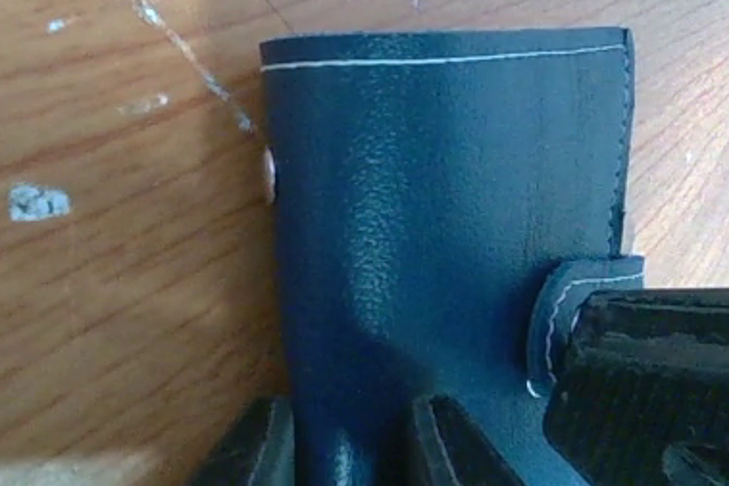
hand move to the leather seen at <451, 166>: 0.5 inches to the right, 1.3 inches up, 0.6 inches forward
